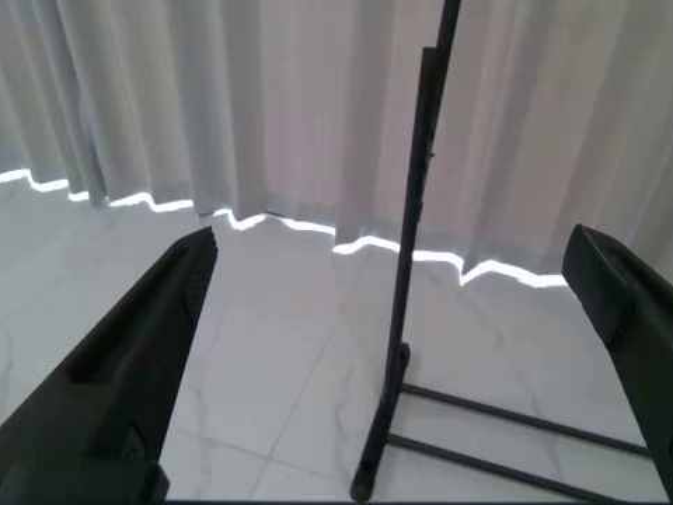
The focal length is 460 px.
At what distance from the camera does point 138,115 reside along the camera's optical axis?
1.468 meters

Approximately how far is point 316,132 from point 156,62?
0.524m

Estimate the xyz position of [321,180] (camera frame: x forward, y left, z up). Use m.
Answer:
(1.463, 0.040, 0.230)

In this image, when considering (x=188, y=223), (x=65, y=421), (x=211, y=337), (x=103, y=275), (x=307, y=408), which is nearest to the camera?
(x=65, y=421)

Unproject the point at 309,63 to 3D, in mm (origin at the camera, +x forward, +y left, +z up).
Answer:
(1287, 72, 529)

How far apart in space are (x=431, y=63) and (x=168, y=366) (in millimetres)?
532

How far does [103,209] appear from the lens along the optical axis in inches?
63.93

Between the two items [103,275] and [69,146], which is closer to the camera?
[103,275]

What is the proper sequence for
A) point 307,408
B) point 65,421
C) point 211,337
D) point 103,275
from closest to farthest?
point 65,421 < point 307,408 < point 211,337 < point 103,275

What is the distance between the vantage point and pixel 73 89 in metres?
1.493

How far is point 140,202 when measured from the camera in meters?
1.661

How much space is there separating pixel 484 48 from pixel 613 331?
3.684 feet

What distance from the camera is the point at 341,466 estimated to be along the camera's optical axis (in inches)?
34.88

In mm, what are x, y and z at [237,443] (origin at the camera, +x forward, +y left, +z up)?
(920, 194, -382)

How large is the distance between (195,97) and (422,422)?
3.697 feet

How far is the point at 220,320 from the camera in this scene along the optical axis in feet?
3.948

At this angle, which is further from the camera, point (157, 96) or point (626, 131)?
point (157, 96)

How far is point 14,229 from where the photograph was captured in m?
1.514

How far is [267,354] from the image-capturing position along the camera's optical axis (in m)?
1.117

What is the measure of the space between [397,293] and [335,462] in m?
0.388

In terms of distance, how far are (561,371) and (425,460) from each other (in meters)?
0.447

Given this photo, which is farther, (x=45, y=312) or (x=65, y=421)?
(x=45, y=312)

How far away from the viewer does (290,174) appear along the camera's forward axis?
149.8 cm
